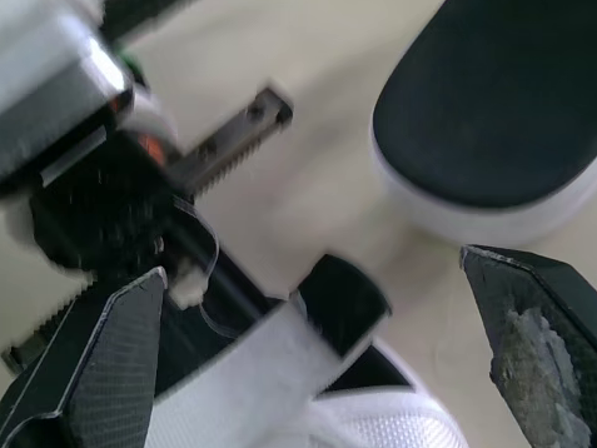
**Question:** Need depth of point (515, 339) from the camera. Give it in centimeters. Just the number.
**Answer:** 8.3

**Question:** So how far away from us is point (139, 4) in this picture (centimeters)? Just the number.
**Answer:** 12.5

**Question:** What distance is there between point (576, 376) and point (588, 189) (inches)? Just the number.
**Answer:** 3.9

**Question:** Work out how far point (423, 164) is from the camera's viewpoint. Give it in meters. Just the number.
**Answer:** 0.151

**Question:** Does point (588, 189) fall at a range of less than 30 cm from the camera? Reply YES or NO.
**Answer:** YES.

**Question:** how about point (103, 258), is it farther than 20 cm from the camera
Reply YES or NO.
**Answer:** NO.

